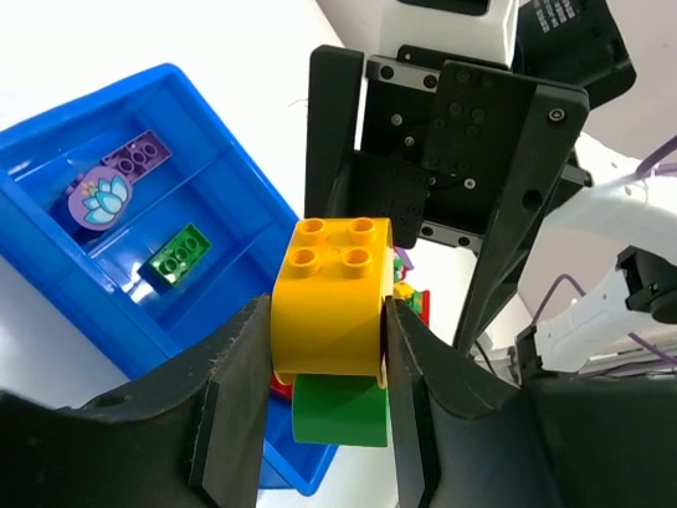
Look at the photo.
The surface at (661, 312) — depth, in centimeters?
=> approximately 45.7 centimeters
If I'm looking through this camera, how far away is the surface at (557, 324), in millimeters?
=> approximately 623 millimeters
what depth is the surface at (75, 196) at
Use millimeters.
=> approximately 382 millimeters
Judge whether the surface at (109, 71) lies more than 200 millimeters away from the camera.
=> yep
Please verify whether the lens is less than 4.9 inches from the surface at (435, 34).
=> nope
